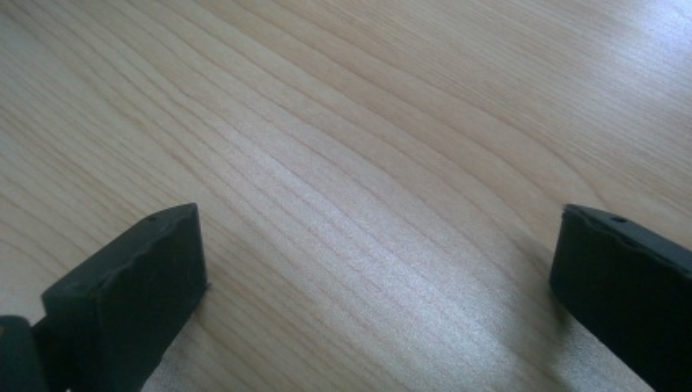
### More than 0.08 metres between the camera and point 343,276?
yep

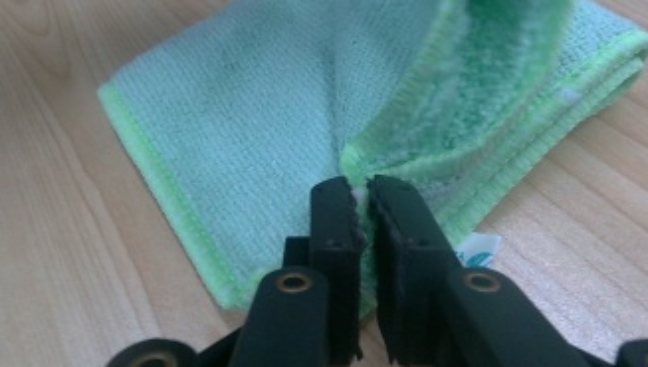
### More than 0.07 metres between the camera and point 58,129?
yep

